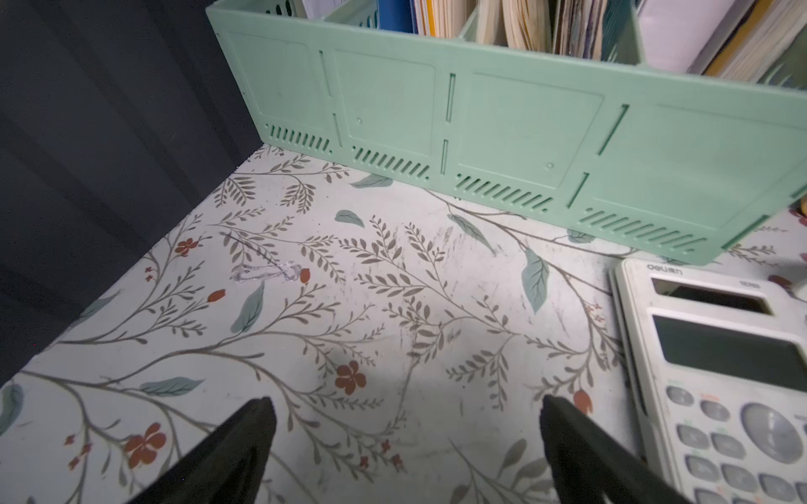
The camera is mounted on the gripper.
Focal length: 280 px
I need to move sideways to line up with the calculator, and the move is 14.2 cm to the right.
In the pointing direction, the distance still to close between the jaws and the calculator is 3.8 cm.
